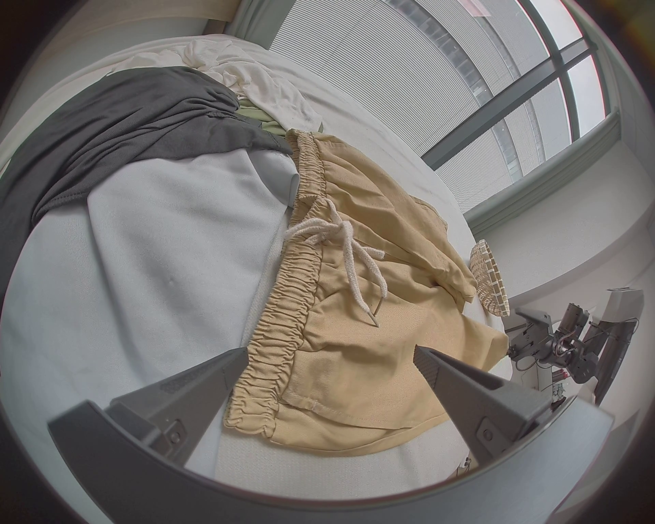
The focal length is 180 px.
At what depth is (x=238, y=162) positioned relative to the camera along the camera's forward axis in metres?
0.128

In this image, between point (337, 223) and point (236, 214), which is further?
point (337, 223)

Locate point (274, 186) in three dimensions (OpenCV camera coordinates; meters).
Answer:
(-0.047, -0.069, 0.150)

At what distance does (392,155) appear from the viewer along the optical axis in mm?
489

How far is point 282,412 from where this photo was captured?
87mm

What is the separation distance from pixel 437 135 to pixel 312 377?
157.8cm

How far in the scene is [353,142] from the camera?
0.346 metres

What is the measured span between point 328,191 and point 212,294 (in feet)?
0.475

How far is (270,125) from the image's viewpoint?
0.646 ft

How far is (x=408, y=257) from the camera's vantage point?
208mm

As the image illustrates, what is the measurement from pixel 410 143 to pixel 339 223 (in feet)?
4.553

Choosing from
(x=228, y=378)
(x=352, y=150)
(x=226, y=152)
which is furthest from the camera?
(x=352, y=150)

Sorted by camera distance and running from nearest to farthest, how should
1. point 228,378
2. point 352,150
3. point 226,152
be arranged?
point 228,378, point 226,152, point 352,150

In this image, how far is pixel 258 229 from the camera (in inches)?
5.24

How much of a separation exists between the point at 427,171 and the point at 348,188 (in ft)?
3.012

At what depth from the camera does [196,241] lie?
0.315 ft

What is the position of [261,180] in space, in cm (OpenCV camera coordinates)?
(-5.9, -7.3, 14.4)

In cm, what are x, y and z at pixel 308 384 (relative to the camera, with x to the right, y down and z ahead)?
(-1.2, 7.8, 9.8)

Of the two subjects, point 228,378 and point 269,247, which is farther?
point 269,247

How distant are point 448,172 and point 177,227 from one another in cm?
164.9

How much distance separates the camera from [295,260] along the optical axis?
0.135 m

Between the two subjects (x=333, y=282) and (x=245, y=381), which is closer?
(x=245, y=381)

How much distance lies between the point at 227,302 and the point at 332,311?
0.247 feet
